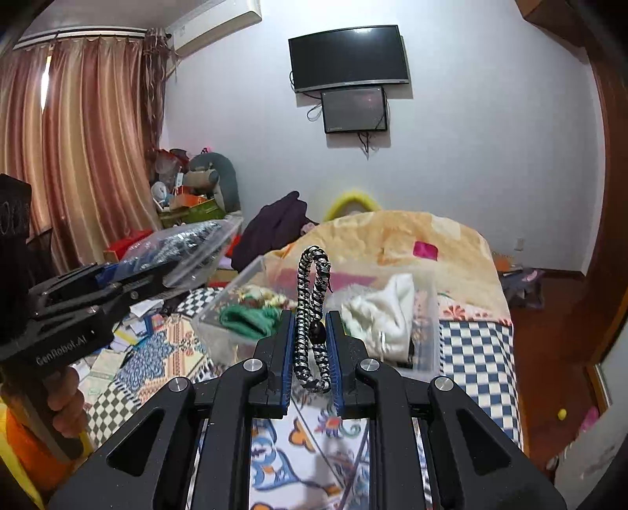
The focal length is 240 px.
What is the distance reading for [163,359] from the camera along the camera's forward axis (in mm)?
298

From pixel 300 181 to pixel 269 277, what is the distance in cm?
140.2

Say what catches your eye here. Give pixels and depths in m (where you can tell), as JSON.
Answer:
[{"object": "patterned bedspread", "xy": [475, 345], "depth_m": 0.242}, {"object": "orange blanket", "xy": [393, 235], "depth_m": 0.781}, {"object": "clear storage box", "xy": [428, 353]}]

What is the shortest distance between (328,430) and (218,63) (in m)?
2.242

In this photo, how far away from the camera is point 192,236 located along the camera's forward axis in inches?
5.72

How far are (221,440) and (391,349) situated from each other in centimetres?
17.7

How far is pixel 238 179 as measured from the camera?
1.806 metres

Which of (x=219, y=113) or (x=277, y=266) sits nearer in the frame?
(x=277, y=266)

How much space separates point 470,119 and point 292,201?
123.0 centimetres

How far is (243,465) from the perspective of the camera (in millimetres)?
41

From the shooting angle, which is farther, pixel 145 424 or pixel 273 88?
pixel 273 88

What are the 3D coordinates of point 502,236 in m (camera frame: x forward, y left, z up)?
(1.291, -1.380, 0.170)

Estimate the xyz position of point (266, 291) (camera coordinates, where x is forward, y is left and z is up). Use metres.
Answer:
(0.286, 0.047, -0.036)

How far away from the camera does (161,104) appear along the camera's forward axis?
159.1 cm

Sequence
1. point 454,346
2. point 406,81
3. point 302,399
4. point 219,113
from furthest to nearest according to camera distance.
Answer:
point 219,113 > point 406,81 > point 454,346 > point 302,399

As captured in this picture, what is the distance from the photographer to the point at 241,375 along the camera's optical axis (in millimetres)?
71

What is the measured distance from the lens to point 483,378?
0.650ft

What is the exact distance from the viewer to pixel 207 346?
266 millimetres
